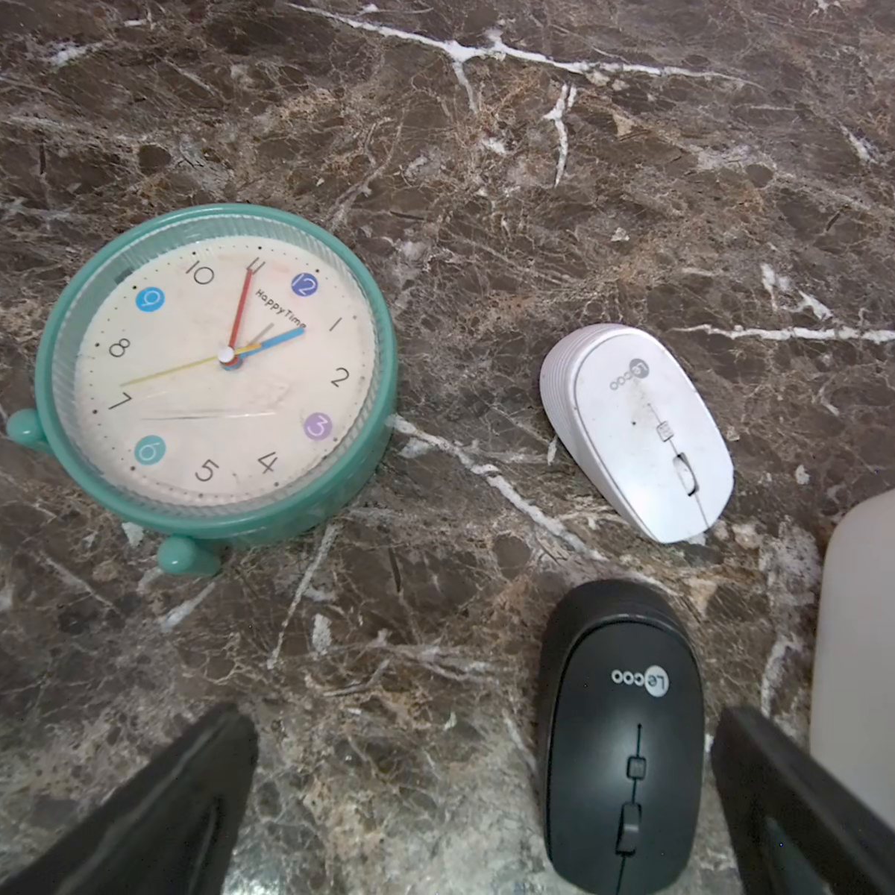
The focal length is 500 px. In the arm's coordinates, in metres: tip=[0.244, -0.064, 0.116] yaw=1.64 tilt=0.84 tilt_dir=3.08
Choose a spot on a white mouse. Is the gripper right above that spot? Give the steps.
White mouse: at (631, 421)
Spot straight below the gripper: (444, 687)
Offset right in the image ≈ 0.071 m
Offset up in the image ≈ 0.094 m
Image right, in the arm's axes = (cos(yaw), sin(yaw)) = (cos(1.64), sin(1.64)) = (-0.069, 0.998)
Image up, in the arm's axes = (-sin(yaw), cos(yaw)) = (-0.998, -0.069)
Move = offset right × image right + offset up × image up = 0.071 × (-0.069, 0.998) + 0.094 × (-0.998, -0.069) = (-0.099, 0.064) m
Goal = tip + move = (0.244, -0.064) + (-0.099, 0.064) = (0.145, 0.000) m
Length of the move = √((-0.099)² + 0.064²) = 0.118 m
Lined up (within 0.02 m)? 0.118 ≥ 0.02, so no
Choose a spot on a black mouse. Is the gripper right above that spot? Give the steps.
Black mouse: at (621, 691)
Spot straight below the gripper: (444, 687)
Offset right in the image ≈ 0.058 m
Offset up in the image ≈ 0.000 m
Image right, in the arm's axes = (cos(yaw), sin(yaw)) = (cos(1.64), sin(1.64)) = (-0.069, 0.998)
Image up, in the arm's axes = (-sin(yaw), cos(yaw)) = (-0.998, -0.069)
Move = offset right × image right + offset up × image up = 0.058 × (-0.069, 0.998) + 0.000 × (-0.998, -0.069) = (-0.004, 0.058) m
Goal = tip + move = (0.244, -0.064) + (-0.004, 0.058) = (0.240, -0.006) m
Length of the move = √((-0.004)² + 0.058²) = 0.058 m
Lined up (within 0.02 m)? 0.058 ≥ 0.02, so no
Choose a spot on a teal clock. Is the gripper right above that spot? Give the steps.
Teal clock: at (213, 386)
Spot straight below the gripper: (444, 687)
Offset right in the image ≈ -0.090 m
Offset up in the image ≈ 0.099 m
Image right, in the arm's axes = (cos(yaw), sin(yaw)) = (cos(1.64), sin(1.64)) = (-0.069, 0.998)
Image up, in the arm's axes = (-sin(yaw), cos(yaw)) = (-0.998, -0.069)
Move = offset right × image right + offset up × image up = -0.090 × (-0.069, 0.998) + 0.099 × (-0.998, -0.069) = (-0.093, -0.097) m
Goal = tip + move = (0.244, -0.064) + (-0.093, -0.097) = (0.151, -0.161) m
Length of the move = √((-0.093)² + (-0.097)²) = 0.134 m
Lined up (within 0.02 m)? 0.134 ≥ 0.02, so no
